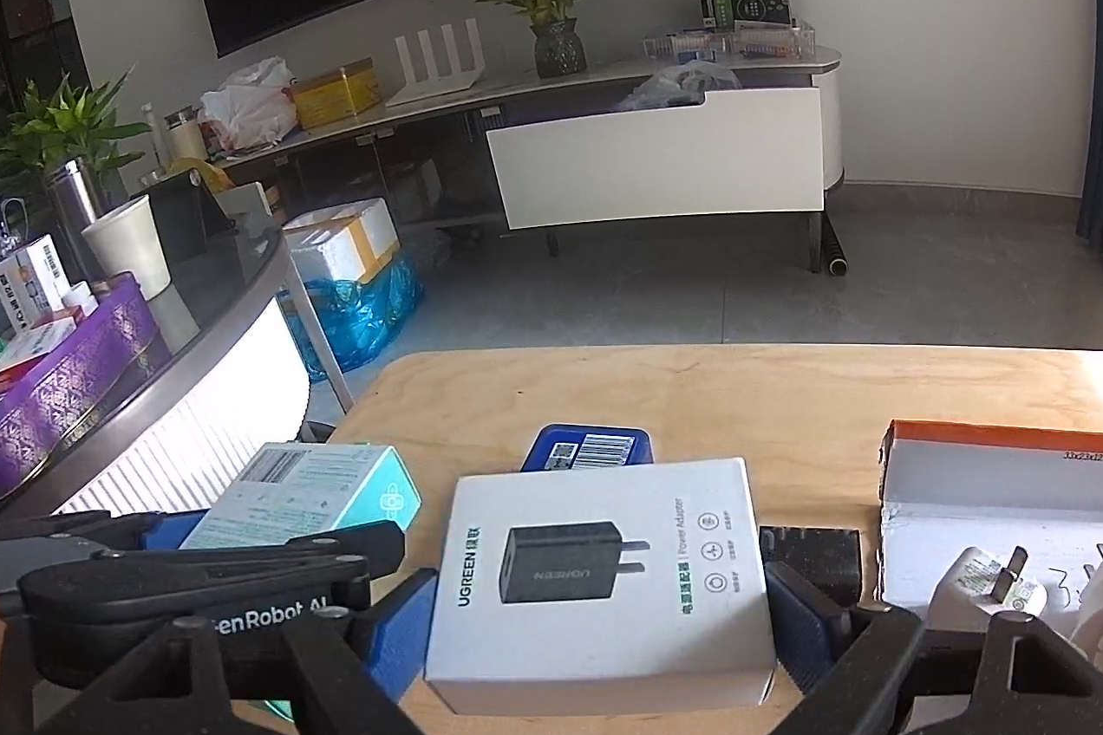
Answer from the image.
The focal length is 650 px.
**Question:** Not the length, the width: how wide is the white power-adapter box near [603, 580]? No need to be exact.
**Answer:** I'd say 6 cm.

**Question:** Work out whether the white power-adapter box near [603, 580] or the black charger plug is the more distant one.
**Answer:** The black charger plug is the farther one.

**Question:** I'd like to know the distance between the black charger plug near [811, 549] and the open orange-rimmed cardboard box near [1071, 441]. No need to be exact.
**Answer:** I'd say 13 cm.

**Question:** What's the depth of the open orange-rimmed cardboard box near [1071, 441] in this frame? No need to be exact.
**Answer:** Roughly 23 cm.

